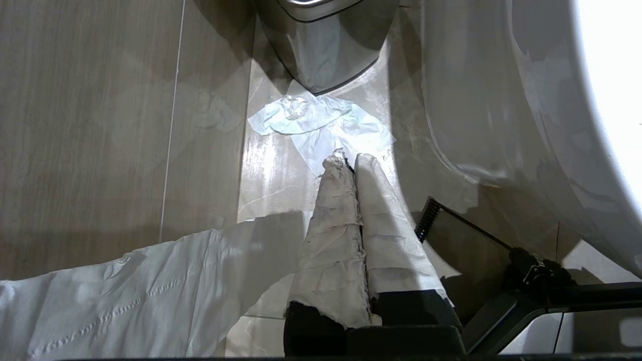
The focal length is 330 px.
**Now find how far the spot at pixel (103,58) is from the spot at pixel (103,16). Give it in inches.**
1.2 in

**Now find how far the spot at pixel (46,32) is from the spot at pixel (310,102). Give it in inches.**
17.1 in

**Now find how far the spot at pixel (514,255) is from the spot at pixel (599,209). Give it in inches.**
11.8 in

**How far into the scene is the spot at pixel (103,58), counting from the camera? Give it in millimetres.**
244 mm

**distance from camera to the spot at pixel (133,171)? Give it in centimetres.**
29.4 cm

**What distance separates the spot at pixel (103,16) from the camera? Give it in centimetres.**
24.1 cm

